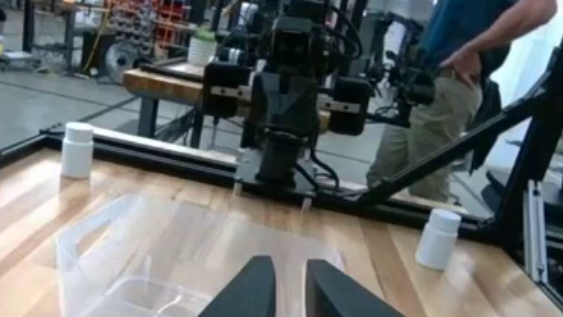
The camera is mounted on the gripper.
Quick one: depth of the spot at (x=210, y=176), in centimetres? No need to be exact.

78 cm

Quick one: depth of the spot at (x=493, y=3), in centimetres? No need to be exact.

167 cm

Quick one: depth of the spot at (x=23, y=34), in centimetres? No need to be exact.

477 cm

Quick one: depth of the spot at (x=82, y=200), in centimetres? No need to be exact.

61 cm

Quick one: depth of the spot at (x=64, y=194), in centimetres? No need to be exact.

61 cm

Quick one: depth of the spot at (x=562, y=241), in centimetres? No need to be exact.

80 cm

